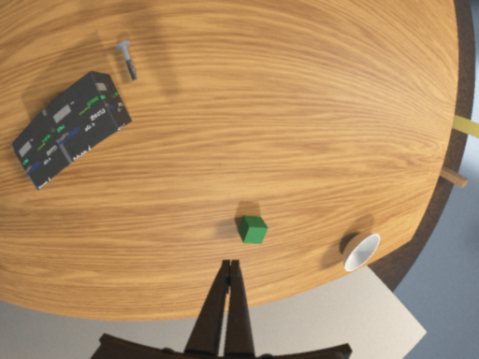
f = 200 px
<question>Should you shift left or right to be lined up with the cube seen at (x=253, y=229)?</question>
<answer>Right</answer>
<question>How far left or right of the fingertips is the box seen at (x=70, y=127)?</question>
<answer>13.2 centimeters to the left</answer>
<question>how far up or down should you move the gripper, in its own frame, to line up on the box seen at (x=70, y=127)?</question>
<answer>10.8 centimeters up</answer>
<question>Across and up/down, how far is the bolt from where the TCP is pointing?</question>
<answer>9.8 centimeters to the left, 17.5 centimeters up</answer>
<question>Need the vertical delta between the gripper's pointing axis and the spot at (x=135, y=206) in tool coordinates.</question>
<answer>2.6 centimeters up</answer>
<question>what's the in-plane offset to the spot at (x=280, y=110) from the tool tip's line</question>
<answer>5.1 centimeters to the right, 13.6 centimeters up</answer>
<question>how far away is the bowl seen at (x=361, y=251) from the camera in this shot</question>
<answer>~40.0 centimeters</answer>
